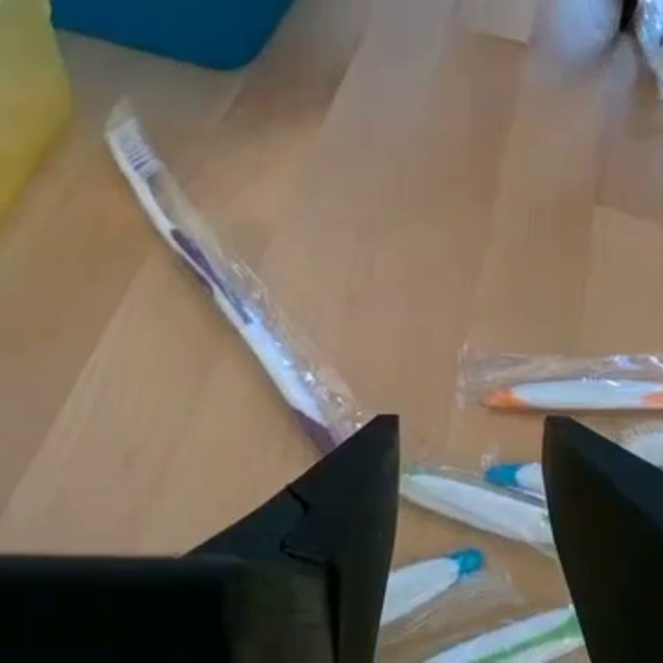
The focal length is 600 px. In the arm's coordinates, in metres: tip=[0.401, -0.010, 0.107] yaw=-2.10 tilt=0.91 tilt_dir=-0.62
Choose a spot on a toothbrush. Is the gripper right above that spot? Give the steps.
Toothbrush: pixel (418, 581)
Where the gripper would land: (409, 559)
Error right in the picture ≈ 0.003 m
Error up in the picture ≈ -0.007 m
Picture right, in the arm's axes = (cos(yaw), sin(yaw)) = (cos(-2.10), sin(-2.10)) = (-0.505, -0.863)
Picture up, in the arm's axes = (-sin(yaw), cos(yaw)) = (0.863, -0.505)
Move = error right × picture right + error up × picture up = 0.003 × (-0.505, -0.863) + (-0.007) × (0.863, -0.505) = (-0.008, 0.001) m
Target = tip + move = (0.401, -0.010) + (-0.008, 0.001) = (0.393, -0.009) m
Distance to move = √((-0.008)² + 0.001²) = 0.008 m
Lined up (within 0.02 m)? 0.008 < 0.02, so yes
